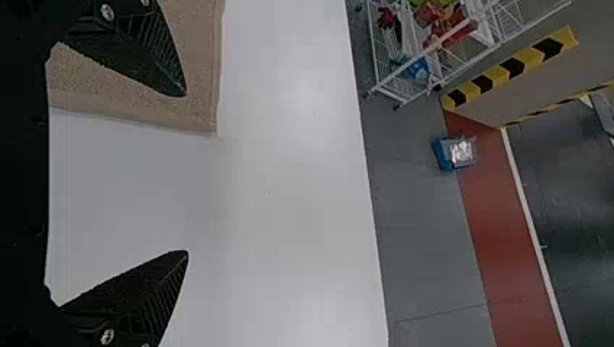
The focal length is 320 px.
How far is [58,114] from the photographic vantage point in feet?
0.868

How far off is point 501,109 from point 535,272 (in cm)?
122.6

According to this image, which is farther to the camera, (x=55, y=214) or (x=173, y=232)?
(x=173, y=232)

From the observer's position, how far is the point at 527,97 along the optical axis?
2194 mm

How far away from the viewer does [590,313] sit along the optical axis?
100.68 inches

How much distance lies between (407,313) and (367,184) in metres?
1.274

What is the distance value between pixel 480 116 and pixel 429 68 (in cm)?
110.0

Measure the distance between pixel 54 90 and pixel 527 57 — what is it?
222.4 centimetres

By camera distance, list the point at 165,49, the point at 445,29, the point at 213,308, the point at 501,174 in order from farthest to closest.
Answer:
1. the point at 501,174
2. the point at 445,29
3. the point at 213,308
4. the point at 165,49

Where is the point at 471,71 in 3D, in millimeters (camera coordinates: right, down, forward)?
(1060, -670, 2073)

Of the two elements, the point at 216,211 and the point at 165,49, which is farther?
the point at 216,211

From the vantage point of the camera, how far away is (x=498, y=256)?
6.749 feet

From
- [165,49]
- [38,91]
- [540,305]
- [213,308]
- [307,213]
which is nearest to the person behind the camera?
[38,91]

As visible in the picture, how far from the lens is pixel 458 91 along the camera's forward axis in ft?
7.104

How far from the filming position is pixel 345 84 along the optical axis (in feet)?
1.580

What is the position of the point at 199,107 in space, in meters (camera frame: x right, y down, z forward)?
(-0.121, -0.069, 0.336)

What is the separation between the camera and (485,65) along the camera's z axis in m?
2.000

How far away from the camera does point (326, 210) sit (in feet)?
1.269

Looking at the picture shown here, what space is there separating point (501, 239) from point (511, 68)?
3.700 ft

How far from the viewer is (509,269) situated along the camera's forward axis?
6.837ft

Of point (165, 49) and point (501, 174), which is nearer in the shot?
point (165, 49)

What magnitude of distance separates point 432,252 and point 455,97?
3.733 ft

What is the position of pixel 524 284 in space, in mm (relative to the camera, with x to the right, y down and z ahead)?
(1465, 771, 2140)
